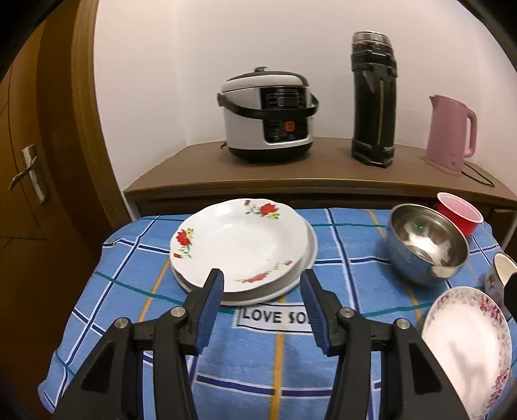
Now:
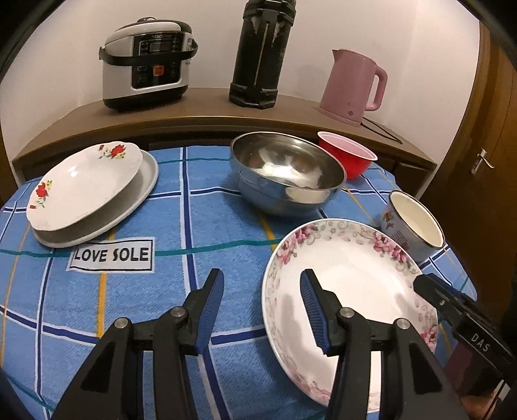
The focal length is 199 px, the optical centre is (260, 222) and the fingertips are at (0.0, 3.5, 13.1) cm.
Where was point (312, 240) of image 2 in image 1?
[444, 305]
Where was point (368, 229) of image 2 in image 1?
[479, 293]
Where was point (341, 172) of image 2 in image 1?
[465, 246]
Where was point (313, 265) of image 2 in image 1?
[444, 326]
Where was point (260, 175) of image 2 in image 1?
[412, 252]
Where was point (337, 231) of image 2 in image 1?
[459, 296]
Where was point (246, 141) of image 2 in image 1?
[397, 214]
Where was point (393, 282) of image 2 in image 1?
[490, 338]
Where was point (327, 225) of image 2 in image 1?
[454, 292]
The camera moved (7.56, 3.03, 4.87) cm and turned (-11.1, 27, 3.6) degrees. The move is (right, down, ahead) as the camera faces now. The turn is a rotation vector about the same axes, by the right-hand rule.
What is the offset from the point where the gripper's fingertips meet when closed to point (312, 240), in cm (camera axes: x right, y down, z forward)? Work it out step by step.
Same point in image 1: (444, 305)
Lens distortion: too large to triangulate
Estimated depth ≈ 17.6 cm
Right of the camera ≈ 4.8 cm
Down from the camera ≈ 1.7 cm
Offset = (right, down, depth) − fingertips = (4.8, 1.7, 17.6) − (0.0, 3.5, 13.1) = (4.8, -1.8, 4.5) cm
Between the fingers? no
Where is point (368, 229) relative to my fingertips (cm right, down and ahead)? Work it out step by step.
Same point in image 1: (479, 293)
Lens distortion: too large to triangulate
Estimated depth ≈ 18.6 cm
Right of the camera ≈ 11.3 cm
Down from the camera ≈ 0.8 cm
Offset = (right, down, depth) − fingertips = (11.3, 0.8, 18.6) − (0.0, 3.5, 13.1) = (11.3, -2.7, 5.5) cm
Between the fingers? no
